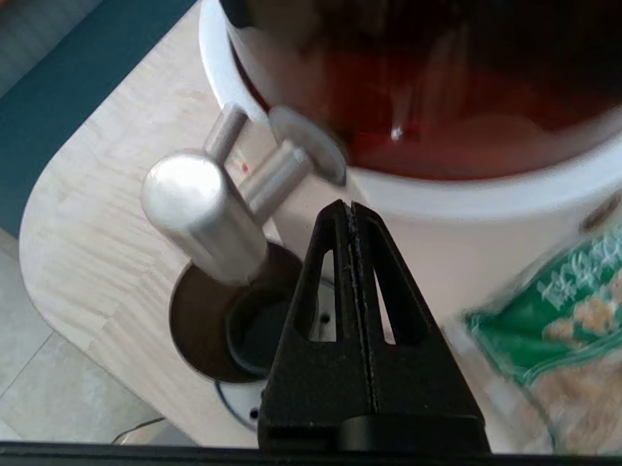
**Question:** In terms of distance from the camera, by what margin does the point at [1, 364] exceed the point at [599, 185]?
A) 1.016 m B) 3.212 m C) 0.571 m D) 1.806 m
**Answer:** A)

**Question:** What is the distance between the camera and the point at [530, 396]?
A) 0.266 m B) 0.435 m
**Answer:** A)

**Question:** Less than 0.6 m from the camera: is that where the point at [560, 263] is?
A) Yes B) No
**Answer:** A)

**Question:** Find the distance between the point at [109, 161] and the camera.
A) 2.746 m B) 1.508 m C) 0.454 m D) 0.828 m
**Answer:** C)

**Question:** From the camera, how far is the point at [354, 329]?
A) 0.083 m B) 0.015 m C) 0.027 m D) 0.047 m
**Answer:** A)

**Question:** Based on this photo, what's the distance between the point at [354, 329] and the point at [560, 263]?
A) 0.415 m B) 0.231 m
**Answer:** B)

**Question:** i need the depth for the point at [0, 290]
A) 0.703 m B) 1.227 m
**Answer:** B)

